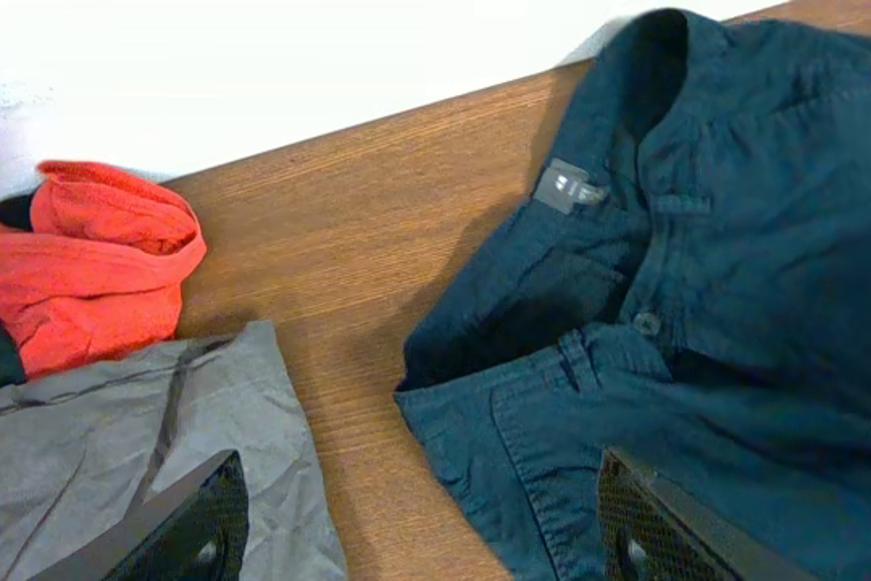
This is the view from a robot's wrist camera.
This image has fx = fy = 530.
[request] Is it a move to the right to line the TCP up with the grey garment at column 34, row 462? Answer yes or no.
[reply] No
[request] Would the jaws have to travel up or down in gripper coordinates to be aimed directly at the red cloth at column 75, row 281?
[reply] Down
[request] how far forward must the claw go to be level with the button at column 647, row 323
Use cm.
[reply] Approximately 23.3 cm
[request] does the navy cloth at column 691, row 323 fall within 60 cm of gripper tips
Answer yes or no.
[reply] Yes
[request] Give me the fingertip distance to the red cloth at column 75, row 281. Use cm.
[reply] Approximately 39.8 cm
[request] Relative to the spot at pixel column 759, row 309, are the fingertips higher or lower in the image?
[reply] Lower
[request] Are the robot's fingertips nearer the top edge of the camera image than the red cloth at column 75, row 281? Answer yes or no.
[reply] No
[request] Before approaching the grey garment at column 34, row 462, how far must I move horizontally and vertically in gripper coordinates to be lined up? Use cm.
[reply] 25.9 cm left, 18.1 cm down
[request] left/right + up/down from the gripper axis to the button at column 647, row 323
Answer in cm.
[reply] 14.8 cm right, 10.0 cm down
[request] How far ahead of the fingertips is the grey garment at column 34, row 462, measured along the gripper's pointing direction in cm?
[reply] Approximately 18.8 cm
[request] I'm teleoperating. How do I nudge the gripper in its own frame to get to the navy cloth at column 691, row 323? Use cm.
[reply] 17.8 cm right, 10.0 cm down, 23.4 cm forward
